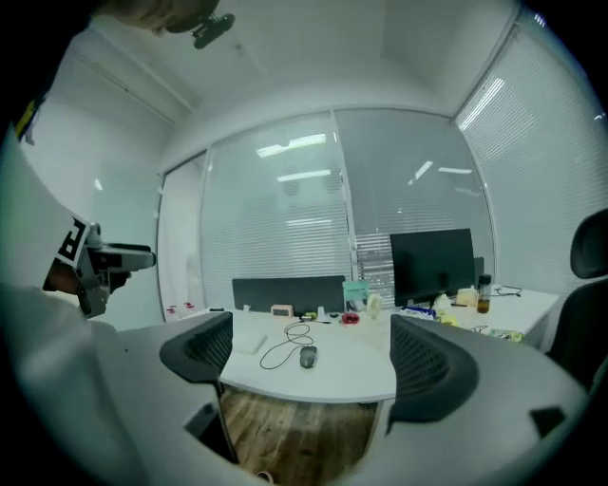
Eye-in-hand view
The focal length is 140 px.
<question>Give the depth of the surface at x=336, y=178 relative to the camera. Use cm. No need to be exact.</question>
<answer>~100 centimetres</answer>
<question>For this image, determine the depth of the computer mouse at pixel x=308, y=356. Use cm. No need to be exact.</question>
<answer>~44 centimetres</answer>
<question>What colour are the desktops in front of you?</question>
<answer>The desktops are white.</answer>
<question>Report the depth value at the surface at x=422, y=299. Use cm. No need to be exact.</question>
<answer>~74 centimetres</answer>
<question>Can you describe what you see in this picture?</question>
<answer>A fisheye view of a small office with white desks holding two dark monitors, a wired mouse and assorted small items, in front of glass partitions with blinds, while someone at the left holds a gripper-like device.</answer>
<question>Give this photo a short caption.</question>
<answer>Fisheye view of an office workspace</answer>
